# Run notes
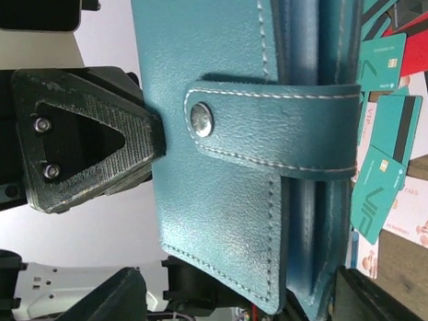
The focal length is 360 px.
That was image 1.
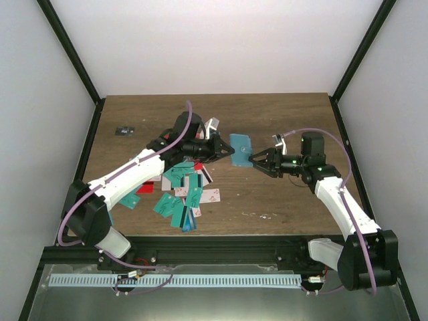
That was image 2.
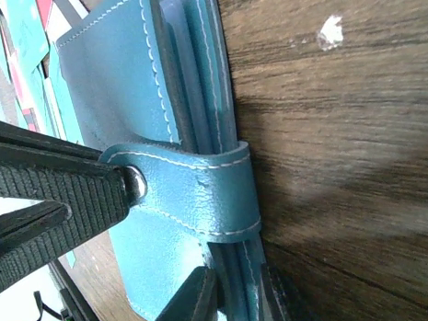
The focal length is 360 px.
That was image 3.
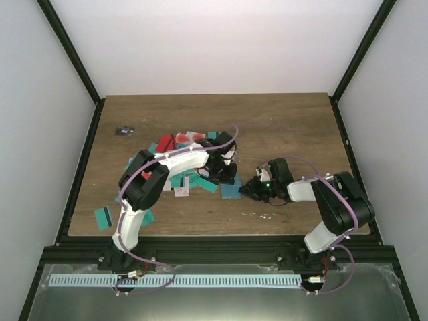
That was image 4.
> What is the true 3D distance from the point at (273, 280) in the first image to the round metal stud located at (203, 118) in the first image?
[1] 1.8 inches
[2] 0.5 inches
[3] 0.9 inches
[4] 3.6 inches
[1] 1.8 inches
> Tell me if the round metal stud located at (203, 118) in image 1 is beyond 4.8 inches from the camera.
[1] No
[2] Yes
[1] No
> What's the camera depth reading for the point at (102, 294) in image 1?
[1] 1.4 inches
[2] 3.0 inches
[2] 3.0 inches
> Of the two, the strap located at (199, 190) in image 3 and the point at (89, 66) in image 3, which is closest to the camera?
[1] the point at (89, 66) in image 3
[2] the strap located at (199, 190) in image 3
[2] the strap located at (199, 190) in image 3
